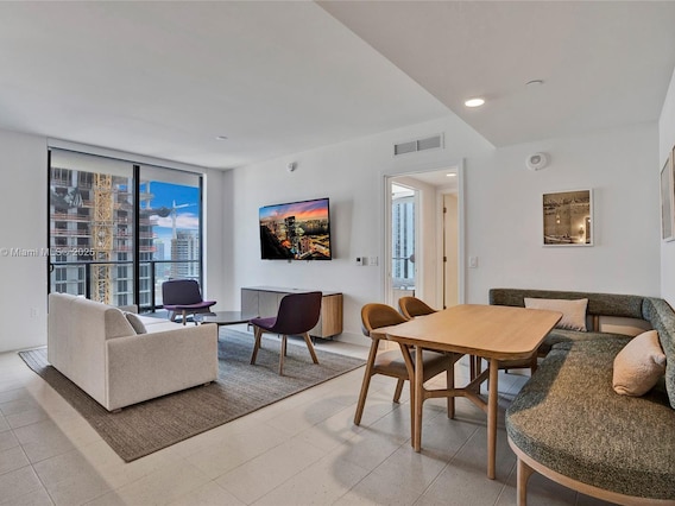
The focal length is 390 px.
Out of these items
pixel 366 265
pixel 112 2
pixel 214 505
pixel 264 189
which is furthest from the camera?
pixel 264 189

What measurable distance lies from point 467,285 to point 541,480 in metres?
2.32

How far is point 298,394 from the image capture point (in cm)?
325

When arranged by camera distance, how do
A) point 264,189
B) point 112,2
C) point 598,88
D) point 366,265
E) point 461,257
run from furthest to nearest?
1. point 264,189
2. point 366,265
3. point 461,257
4. point 598,88
5. point 112,2

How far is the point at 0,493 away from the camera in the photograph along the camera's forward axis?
1.88 m

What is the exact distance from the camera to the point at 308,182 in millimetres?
5593

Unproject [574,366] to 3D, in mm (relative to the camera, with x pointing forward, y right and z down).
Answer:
(2430, 1450, 696)

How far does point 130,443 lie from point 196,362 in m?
0.94

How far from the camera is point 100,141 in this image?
5.05 metres

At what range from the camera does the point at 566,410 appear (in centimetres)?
180

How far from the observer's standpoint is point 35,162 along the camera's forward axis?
15.6 feet

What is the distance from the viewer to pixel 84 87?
334 centimetres

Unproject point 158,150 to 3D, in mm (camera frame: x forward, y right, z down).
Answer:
(5515, -2598, -1491)

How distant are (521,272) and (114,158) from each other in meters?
5.58

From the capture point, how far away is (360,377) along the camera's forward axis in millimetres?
3738

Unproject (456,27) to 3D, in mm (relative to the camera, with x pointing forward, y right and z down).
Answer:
(1919, 582, -1103)

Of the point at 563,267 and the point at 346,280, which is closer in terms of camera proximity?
the point at 563,267

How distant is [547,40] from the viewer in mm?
2049

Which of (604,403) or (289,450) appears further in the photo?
(289,450)

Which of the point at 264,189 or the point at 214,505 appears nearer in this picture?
the point at 214,505

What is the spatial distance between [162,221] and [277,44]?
4345mm

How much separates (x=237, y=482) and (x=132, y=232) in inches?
190

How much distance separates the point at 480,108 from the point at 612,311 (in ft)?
6.78
